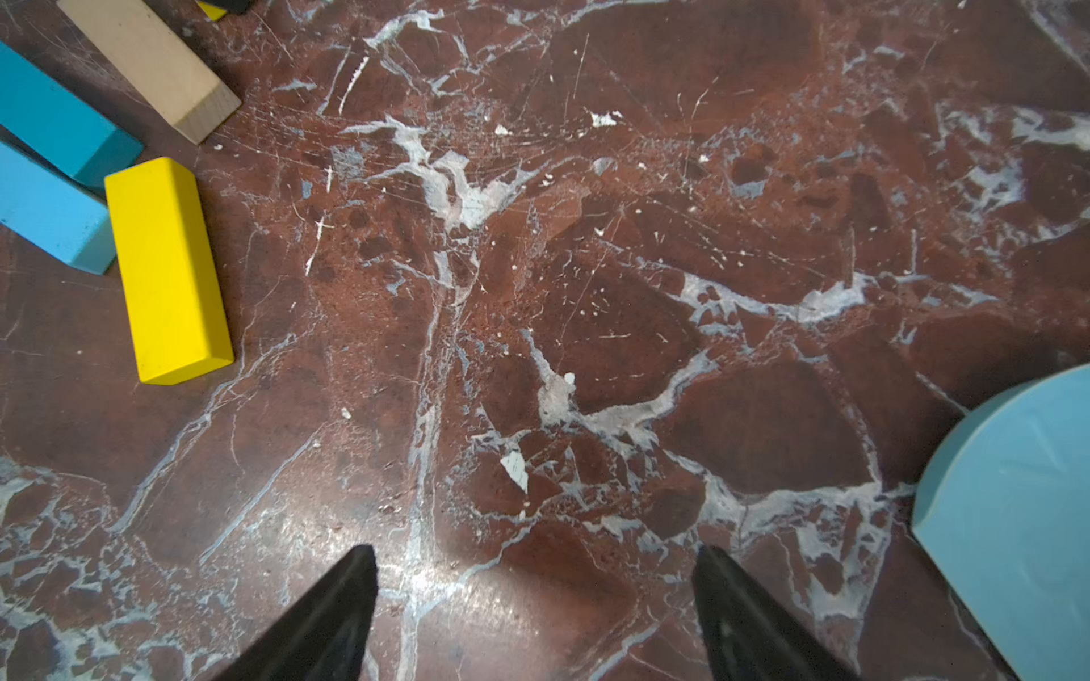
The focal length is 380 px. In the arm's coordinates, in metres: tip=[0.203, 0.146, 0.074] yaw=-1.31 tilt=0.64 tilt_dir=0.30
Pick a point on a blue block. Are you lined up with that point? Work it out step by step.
Blue block: pixel (81, 140)
Going straight down, the gripper lands at: (540, 499)
Gap right in the picture ≈ -0.210 m
Gap up in the picture ≈ 0.146 m
Picture right, in the arm's axes = (cos(yaw), sin(yaw)) = (cos(-1.31), sin(-1.31)) = (0.258, -0.966)
Picture up, in the arm's axes = (-sin(yaw), cos(yaw)) = (0.966, 0.258)
Move = gap right × picture right + gap up × picture up = -0.210 × (0.258, -0.966) + 0.146 × (0.966, 0.258) = (0.087, 0.241) m
Goal = tip + move = (0.203, 0.146) + (0.087, 0.241) = (0.290, 0.387) m
Distance to move = √(0.087² + 0.241²) = 0.256 m
Lined up (within 0.02 m)? 0.256 ≥ 0.02, so no
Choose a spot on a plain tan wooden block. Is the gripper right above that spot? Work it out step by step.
Plain tan wooden block: pixel (179, 86)
Going straight down, the gripper lands at: (540, 499)
Gap right in the picture ≈ -0.170 m
Gap up in the picture ≈ 0.172 m
Picture right, in the arm's axes = (cos(yaw), sin(yaw)) = (cos(-1.31), sin(-1.31)) = (0.258, -0.966)
Picture up, in the arm's axes = (-sin(yaw), cos(yaw)) = (0.966, 0.258)
Move = gap right × picture right + gap up × picture up = -0.170 × (0.258, -0.966) + 0.172 × (0.966, 0.258) = (0.122, 0.209) m
Goal = tip + move = (0.203, 0.146) + (0.122, 0.209) = (0.325, 0.355) m
Distance to move = √(0.122² + 0.209²) = 0.242 m
Lined up (within 0.02 m)? 0.242 ≥ 0.02, so no
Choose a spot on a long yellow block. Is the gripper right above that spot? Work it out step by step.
Long yellow block: pixel (160, 237)
Going straight down, the gripper lands at: (540, 499)
Gap right in the picture ≈ -0.166 m
Gap up in the picture ≈ 0.102 m
Picture right, in the arm's axes = (cos(yaw), sin(yaw)) = (cos(-1.31), sin(-1.31)) = (0.258, -0.966)
Picture up, in the arm's axes = (-sin(yaw), cos(yaw)) = (0.966, 0.258)
Move = gap right × picture right + gap up × picture up = -0.166 × (0.258, -0.966) + 0.102 × (0.966, 0.258) = (0.056, 0.187) m
Goal = tip + move = (0.203, 0.146) + (0.056, 0.187) = (0.259, 0.333) m
Distance to move = √(0.056² + 0.187²) = 0.195 m
Lined up (within 0.02 m)? 0.195 ≥ 0.02, so no
